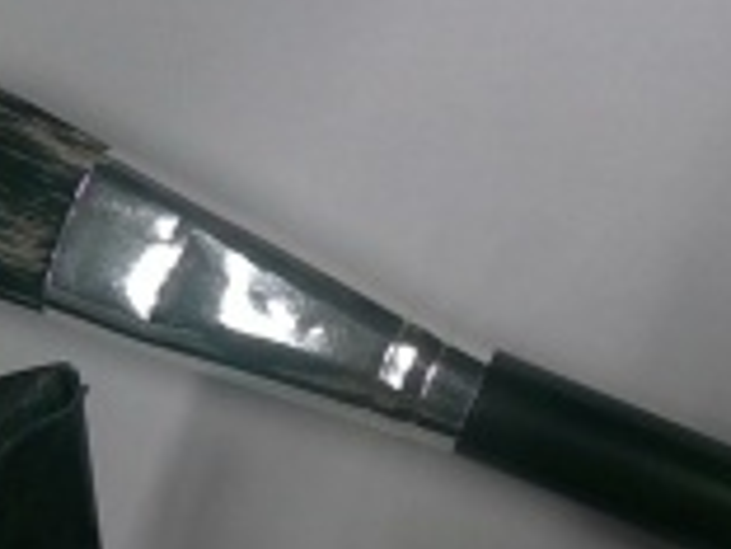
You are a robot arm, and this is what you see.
> closest to cam between pixel (691, 68) and pixel (53, 527)?
[a] pixel (53, 527)
[b] pixel (691, 68)
a
> how far away is the makeup brush seen at (466, 391) from pixel (21, 2)
[a] 4.5 centimeters
[b] 13.3 centimeters
[c] 6.5 centimeters
[d] 9.3 centimeters
c
> Looking at this photo, what's the depth of the makeup brush seen at (466, 391)?
[a] 10.4 centimeters
[b] 6.5 centimeters
[c] 4.1 centimeters
a
> Q: distance between pixel (691, 68) and pixel (222, 152)?
[a] 2.9 centimeters
[b] 5.2 centimeters
[c] 1.6 centimeters
b
> Estimate how far from the lens pixel (213, 401) is.
[a] 18.3 centimeters
[b] 45.4 centimeters
[c] 28.8 centimeters
[d] 11.6 centimeters
d
> how far away is pixel (91, 77) from the camera in this shot
[a] 3.2 centimeters
[b] 11.7 centimeters
[c] 1.7 centimeters
[d] 6.1 centimeters
b
